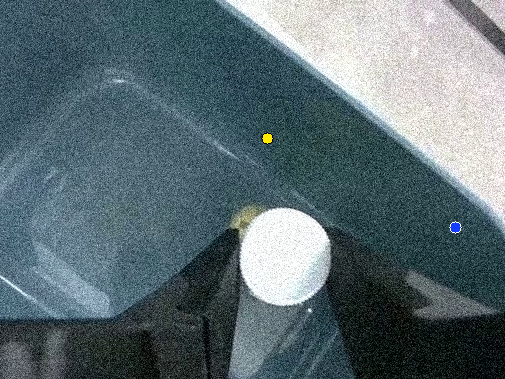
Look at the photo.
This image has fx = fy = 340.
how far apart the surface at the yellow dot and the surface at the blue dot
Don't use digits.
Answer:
Eighty millimetres.
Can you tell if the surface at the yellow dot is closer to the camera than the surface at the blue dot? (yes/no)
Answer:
No.
